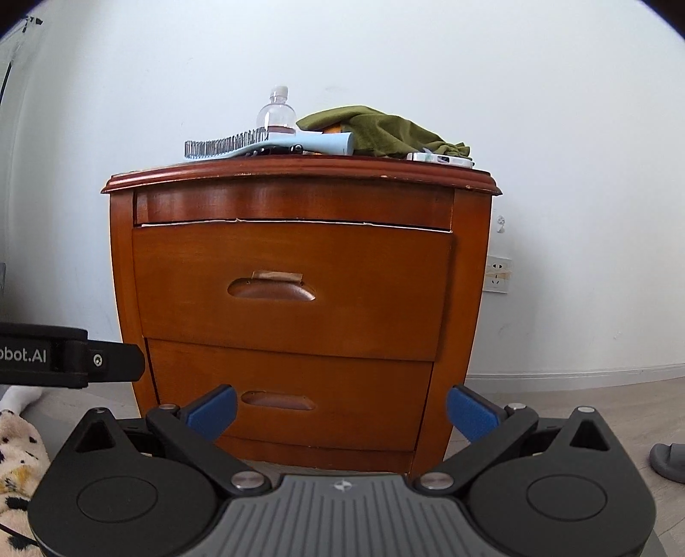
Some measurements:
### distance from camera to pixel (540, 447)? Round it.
roughly 7 centimetres

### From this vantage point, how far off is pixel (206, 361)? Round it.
roughly 39 centimetres

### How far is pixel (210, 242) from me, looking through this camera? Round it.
roughly 34 centimetres

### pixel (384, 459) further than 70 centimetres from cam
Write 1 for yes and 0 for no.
0

